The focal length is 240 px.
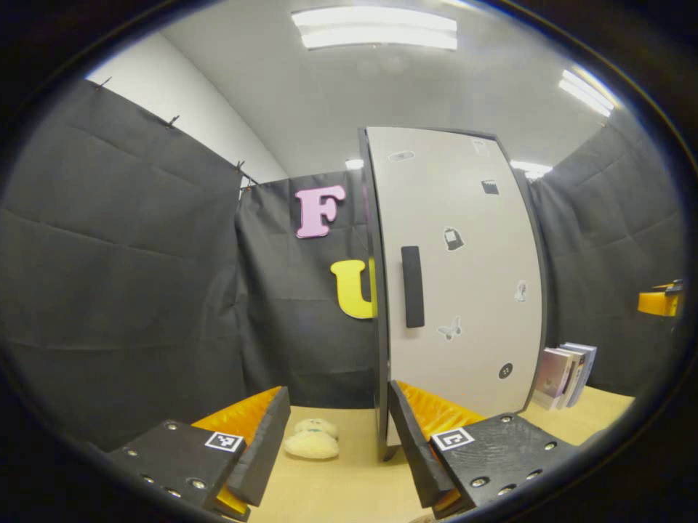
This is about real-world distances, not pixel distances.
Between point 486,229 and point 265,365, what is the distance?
1.064 m

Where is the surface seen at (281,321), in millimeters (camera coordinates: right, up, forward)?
(-312, -317, 1009)

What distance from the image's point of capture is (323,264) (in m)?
1.127

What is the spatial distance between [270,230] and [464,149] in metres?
1.050

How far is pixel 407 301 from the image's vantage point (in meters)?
0.413

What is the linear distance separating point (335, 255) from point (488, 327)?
2.788ft

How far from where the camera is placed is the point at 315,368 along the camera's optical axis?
93.4cm

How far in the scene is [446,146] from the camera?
51.2 centimetres

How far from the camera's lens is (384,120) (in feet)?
7.190

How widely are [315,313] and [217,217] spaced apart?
2.469 feet

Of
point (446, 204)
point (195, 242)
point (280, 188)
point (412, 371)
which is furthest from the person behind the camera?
point (280, 188)

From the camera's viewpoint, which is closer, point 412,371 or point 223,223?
point 412,371

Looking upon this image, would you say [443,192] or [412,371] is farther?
[443,192]

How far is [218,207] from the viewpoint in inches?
42.21

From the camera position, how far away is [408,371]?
39.5 cm

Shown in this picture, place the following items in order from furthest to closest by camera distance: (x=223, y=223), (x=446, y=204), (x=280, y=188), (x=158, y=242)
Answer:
(x=280, y=188)
(x=223, y=223)
(x=158, y=242)
(x=446, y=204)

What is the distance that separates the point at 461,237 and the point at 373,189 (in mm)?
219

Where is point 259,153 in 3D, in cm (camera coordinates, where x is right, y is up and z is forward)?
(-105.7, 148.8, 236.9)

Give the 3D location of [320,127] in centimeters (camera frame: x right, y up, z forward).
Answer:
(-31.1, 182.3, 233.3)

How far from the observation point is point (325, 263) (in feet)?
3.712

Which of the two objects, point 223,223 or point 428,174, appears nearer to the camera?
point 428,174

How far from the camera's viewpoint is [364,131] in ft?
1.761

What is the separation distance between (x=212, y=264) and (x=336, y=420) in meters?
0.940
